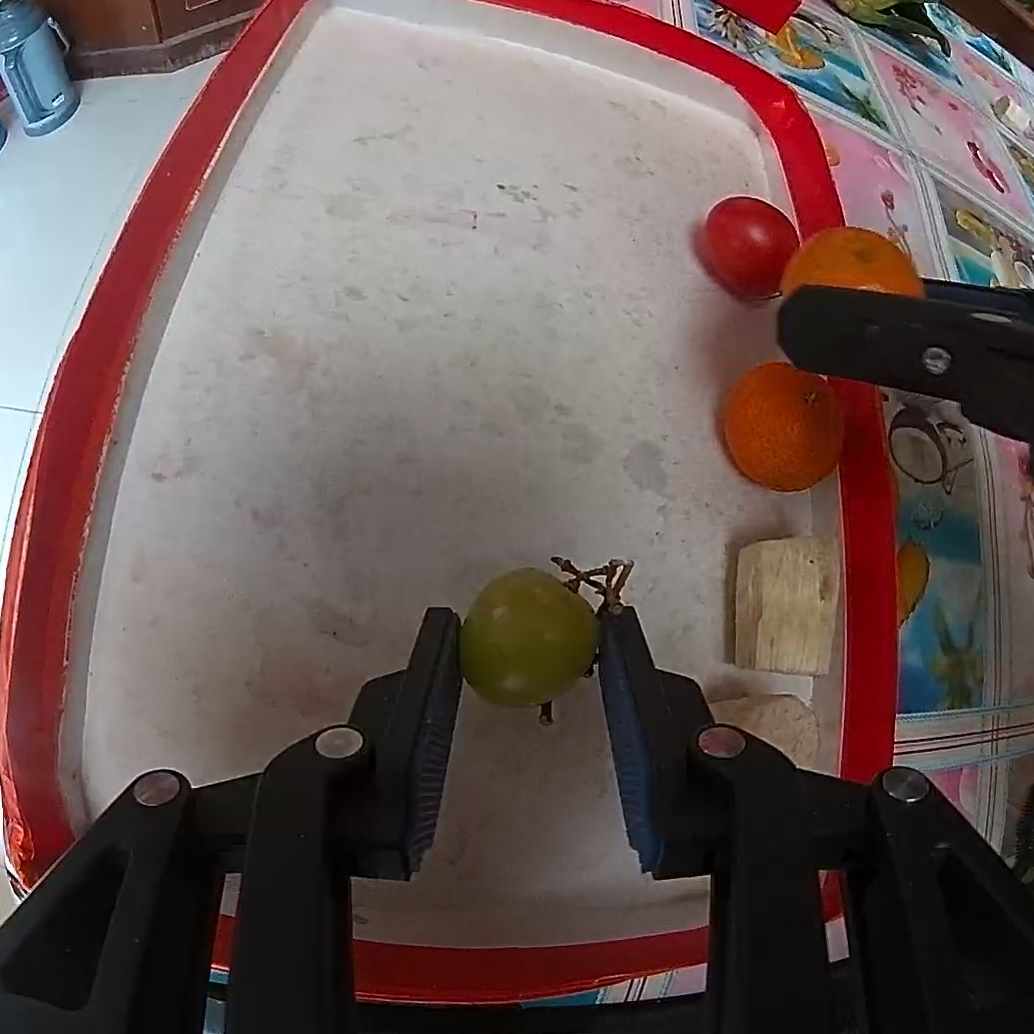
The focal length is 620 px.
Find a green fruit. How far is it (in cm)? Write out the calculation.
Location: (529, 636)
Opposite edges: (482, 698), (569, 588)
Apparent span = √((569 − 482)² + (698 − 588)²) = 140 px
True span ≈ 2.6 cm
Depth = focal length × true span ÷ apparent span = 620 × 2.6 ÷ 140 = 11.5 cm
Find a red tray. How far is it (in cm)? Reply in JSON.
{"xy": [868, 509], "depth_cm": 15.7}
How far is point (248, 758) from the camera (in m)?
0.115
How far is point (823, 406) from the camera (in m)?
0.150
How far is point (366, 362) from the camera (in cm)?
14.9
